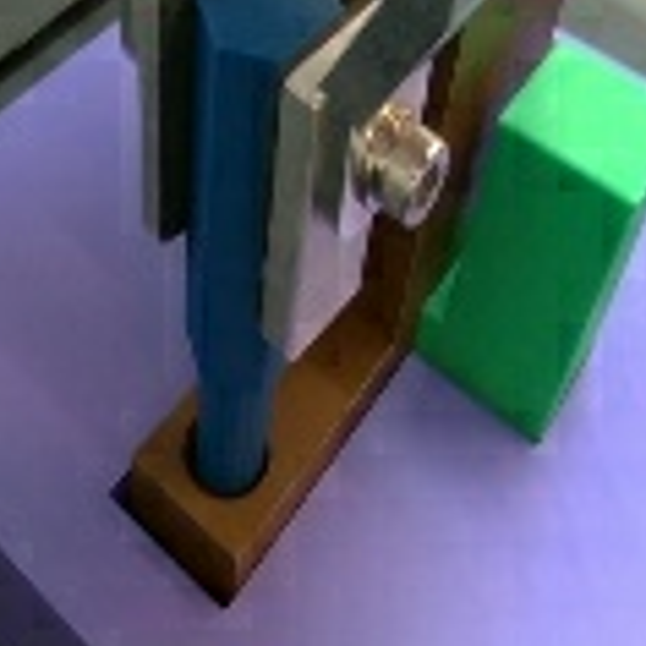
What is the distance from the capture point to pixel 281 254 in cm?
12.8

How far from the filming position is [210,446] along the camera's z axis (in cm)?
17.1

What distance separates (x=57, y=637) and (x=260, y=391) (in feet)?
0.21

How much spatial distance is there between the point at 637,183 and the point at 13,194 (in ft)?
0.51

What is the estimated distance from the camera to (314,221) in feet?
0.41

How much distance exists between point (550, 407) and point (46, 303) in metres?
0.12

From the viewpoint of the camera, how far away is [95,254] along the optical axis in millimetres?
225

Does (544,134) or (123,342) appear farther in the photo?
(123,342)

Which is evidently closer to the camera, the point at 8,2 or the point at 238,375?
the point at 238,375

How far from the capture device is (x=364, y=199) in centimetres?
12.2

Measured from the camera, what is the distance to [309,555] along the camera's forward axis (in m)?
0.19

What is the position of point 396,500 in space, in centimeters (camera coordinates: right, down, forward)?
(1.6, 3.0, 19.7)

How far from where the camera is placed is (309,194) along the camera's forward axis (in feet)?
0.40

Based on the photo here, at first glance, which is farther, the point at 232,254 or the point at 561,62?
the point at 561,62

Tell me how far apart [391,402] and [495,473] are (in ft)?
0.09

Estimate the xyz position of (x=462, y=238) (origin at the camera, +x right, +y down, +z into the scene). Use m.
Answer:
(0.033, -0.015, 0.220)

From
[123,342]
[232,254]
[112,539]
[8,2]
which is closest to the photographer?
[232,254]

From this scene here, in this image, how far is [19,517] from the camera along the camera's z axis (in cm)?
17.9

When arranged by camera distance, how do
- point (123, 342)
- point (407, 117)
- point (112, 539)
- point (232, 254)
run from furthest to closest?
point (123, 342), point (112, 539), point (232, 254), point (407, 117)

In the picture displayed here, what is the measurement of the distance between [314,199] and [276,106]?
0.01 m

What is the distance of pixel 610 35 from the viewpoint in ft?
1.39

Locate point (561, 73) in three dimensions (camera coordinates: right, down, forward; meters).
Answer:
(0.050, -0.039, 0.196)

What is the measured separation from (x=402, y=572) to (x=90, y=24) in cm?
26.5
